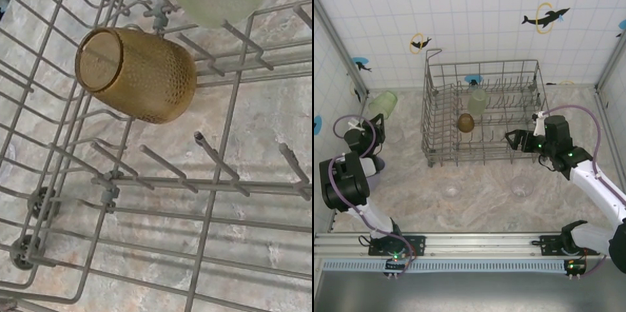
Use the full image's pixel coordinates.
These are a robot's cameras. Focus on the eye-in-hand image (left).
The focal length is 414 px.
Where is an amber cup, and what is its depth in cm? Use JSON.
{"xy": [136, 73], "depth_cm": 29.7}
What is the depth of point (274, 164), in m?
0.327
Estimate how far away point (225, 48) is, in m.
0.407
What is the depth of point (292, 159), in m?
0.287
